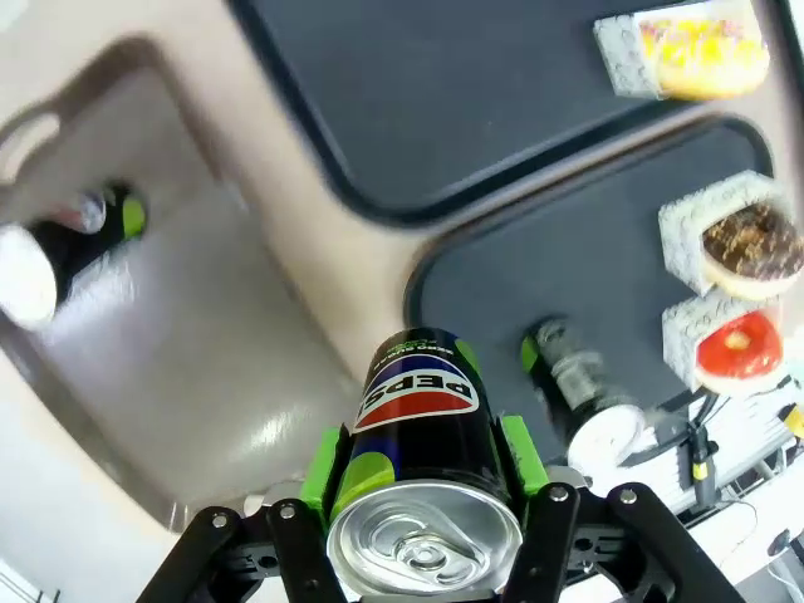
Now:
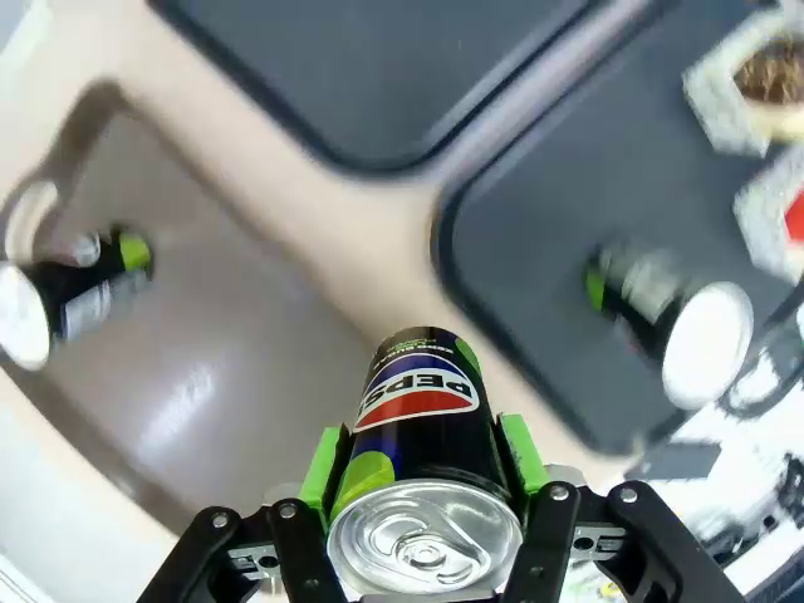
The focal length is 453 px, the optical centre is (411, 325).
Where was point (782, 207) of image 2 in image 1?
[702, 335]
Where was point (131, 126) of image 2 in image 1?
[154, 83]
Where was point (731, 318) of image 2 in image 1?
[627, 426]
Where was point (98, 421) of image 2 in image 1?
[45, 352]
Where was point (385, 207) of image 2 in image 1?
[375, 242]
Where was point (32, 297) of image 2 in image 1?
[40, 261]
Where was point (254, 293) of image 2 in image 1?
[234, 281]
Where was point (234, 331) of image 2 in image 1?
[205, 308]
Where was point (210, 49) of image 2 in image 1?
[260, 41]
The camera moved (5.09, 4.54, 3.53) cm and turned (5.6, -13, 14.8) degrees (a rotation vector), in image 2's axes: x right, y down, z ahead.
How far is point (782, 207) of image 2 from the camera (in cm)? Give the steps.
Match in image 1: (702, 335)
Lens distortion: too large to triangulate
Depth by eye: about 22.2 cm
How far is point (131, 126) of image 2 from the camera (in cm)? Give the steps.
Match in image 1: (154, 83)
Lens distortion: too large to triangulate
Depth by eye: about 24.5 cm
